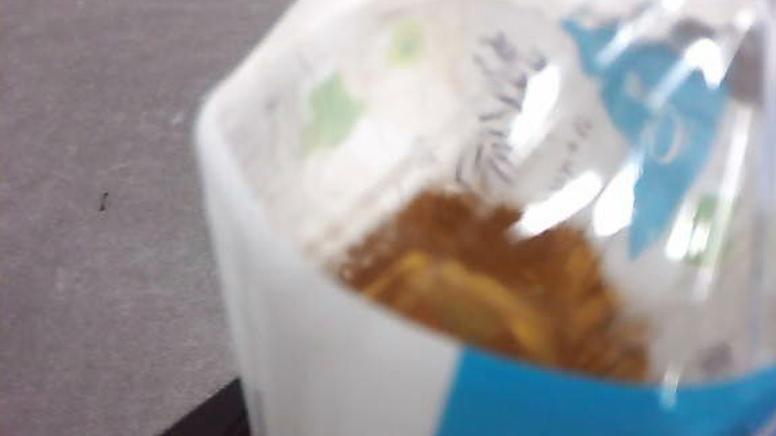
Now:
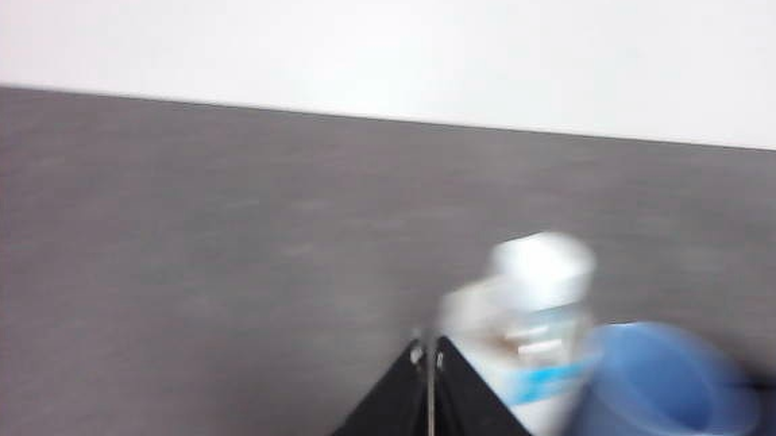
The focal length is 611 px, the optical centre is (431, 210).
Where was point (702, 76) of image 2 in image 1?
out of view
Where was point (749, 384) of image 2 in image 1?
out of view
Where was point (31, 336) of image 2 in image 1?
out of view
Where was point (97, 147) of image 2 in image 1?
[14, 62]
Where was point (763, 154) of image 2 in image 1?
out of view
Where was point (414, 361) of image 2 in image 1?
on the gripper
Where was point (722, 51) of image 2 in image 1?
out of view
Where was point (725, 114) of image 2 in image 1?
out of view
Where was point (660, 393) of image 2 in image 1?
out of view
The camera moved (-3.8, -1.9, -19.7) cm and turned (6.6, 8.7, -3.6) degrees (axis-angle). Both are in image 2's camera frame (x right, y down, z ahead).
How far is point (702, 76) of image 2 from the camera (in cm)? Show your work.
Same point in image 1: out of view, so can't triangulate
Depth ≈ 87.2 cm
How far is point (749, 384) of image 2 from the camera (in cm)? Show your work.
Same point in image 1: out of view, so can't triangulate
Depth ≈ 54.1 cm
